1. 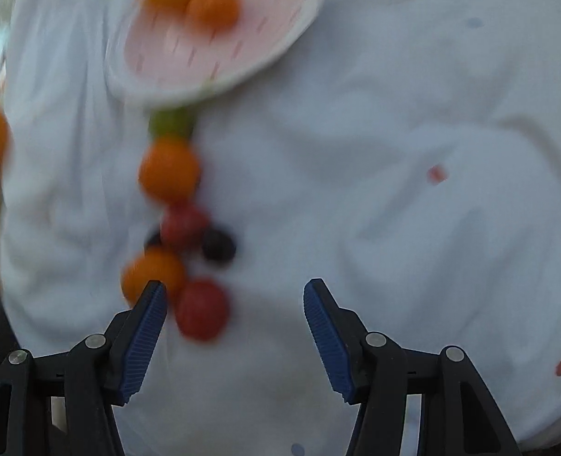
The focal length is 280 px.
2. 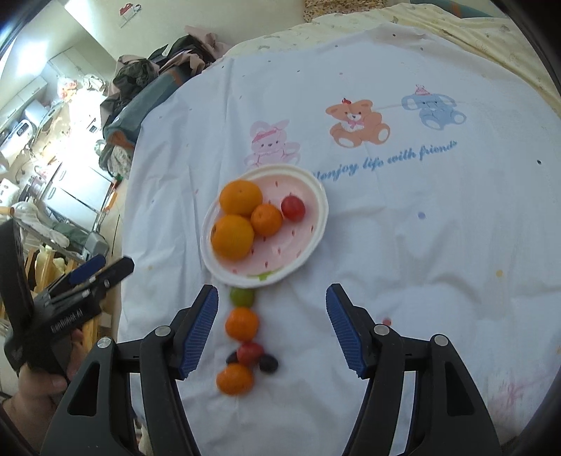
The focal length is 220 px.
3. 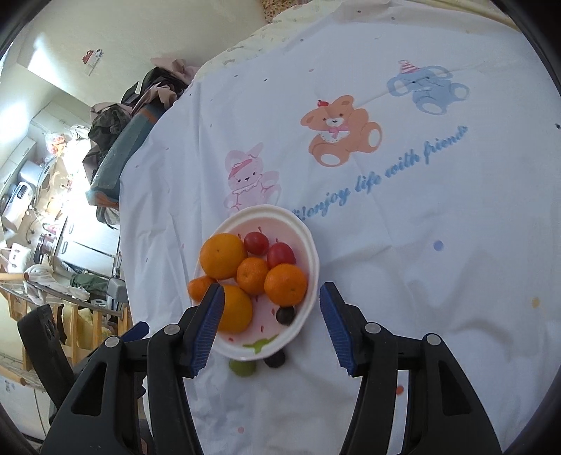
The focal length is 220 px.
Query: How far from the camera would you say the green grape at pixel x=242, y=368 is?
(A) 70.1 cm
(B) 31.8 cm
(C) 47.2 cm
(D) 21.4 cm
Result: (D)
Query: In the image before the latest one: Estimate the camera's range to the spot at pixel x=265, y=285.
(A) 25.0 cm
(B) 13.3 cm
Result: (A)
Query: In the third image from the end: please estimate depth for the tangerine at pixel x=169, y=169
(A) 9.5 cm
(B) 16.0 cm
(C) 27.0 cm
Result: (B)
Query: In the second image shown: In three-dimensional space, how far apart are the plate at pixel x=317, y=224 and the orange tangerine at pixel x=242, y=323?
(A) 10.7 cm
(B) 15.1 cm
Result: (B)
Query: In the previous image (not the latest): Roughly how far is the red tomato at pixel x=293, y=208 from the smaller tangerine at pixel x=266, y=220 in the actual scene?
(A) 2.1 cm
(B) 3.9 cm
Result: (B)
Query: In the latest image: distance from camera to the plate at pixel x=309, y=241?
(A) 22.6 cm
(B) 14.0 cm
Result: (A)
